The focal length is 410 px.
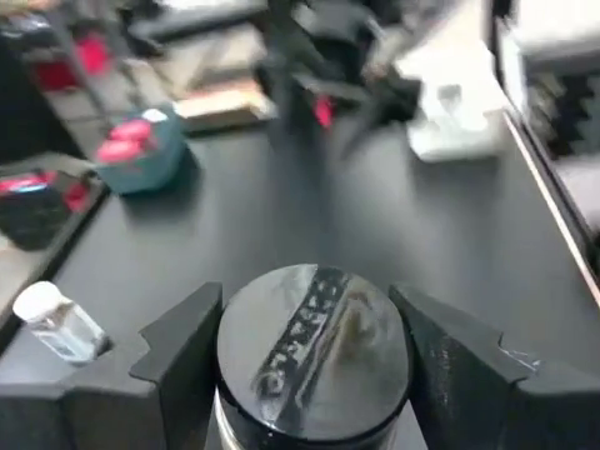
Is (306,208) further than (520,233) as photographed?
Yes

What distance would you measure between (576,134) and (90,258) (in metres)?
0.866

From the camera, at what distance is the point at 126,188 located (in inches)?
28.33

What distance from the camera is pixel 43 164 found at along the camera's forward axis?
9.608ft

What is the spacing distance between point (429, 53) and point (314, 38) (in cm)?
38.6

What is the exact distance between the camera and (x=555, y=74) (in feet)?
2.290

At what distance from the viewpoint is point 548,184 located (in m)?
0.537

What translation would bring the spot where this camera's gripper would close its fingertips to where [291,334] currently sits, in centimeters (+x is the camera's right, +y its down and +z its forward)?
(-0.4, 0.3, -2.3)

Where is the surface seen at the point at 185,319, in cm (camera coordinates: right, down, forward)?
(-2.3, 1.9, 8.0)

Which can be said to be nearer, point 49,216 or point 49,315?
point 49,315

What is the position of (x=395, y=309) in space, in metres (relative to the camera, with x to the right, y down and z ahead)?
(0.022, 0.020, 0.097)

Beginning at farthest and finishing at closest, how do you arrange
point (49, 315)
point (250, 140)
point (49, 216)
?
point (49, 216) > point (250, 140) > point (49, 315)

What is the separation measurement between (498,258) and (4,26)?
9.729 feet

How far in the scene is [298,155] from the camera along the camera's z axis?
0.721 metres

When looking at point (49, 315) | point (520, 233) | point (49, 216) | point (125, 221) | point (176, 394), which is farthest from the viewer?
point (49, 216)

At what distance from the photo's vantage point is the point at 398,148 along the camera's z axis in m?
0.669

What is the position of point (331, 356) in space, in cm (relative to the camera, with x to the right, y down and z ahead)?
(0.6, 2.7, 8.3)

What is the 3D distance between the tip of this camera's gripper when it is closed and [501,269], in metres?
0.410

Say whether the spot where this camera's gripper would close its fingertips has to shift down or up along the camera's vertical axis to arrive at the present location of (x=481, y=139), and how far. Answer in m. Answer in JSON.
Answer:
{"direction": "up", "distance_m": 0.141}

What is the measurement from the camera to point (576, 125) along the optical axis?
74.5cm

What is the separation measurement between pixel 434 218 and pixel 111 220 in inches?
20.85

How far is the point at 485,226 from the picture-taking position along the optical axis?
50.7 centimetres

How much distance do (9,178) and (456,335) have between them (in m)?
2.509

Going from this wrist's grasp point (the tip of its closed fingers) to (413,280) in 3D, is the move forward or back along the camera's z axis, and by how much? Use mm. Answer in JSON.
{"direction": "forward", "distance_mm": 360}

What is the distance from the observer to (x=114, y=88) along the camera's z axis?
3.429 metres

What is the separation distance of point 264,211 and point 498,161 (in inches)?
13.51

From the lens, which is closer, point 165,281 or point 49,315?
point 49,315
